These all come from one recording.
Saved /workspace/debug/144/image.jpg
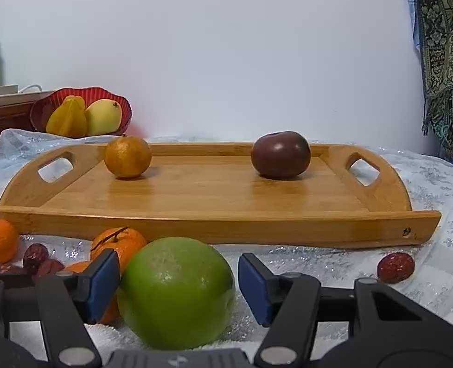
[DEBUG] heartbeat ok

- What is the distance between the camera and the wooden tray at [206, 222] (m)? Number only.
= 0.231
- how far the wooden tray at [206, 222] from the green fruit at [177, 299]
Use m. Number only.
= 0.108
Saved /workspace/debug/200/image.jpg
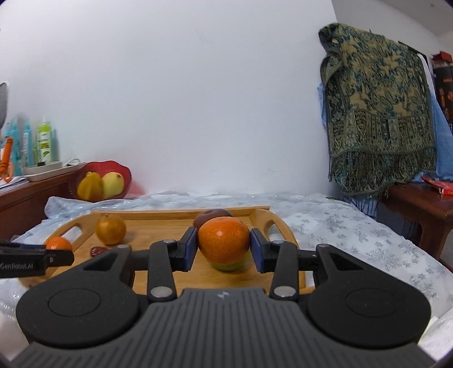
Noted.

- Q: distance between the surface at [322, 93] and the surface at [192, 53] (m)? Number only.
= 0.488
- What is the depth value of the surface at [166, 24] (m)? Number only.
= 0.625
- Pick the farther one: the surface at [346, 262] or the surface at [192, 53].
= surface at [192, 53]
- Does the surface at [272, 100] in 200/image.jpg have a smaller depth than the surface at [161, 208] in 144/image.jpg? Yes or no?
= No
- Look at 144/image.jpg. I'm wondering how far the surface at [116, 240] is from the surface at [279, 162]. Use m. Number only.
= 0.201
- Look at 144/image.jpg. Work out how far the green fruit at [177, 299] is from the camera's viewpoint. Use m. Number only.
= 0.125
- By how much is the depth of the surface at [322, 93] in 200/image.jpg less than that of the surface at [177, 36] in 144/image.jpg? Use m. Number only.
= 0.101
